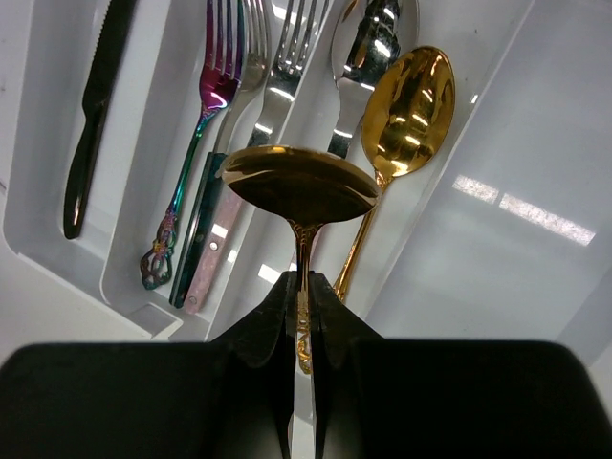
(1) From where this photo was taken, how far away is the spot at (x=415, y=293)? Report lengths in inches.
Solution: 8.8 inches.
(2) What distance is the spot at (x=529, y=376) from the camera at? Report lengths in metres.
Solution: 0.032 metres.
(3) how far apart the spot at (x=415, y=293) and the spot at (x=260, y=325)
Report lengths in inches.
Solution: 6.1 inches.
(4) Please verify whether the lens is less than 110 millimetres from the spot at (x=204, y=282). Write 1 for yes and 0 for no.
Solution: 0
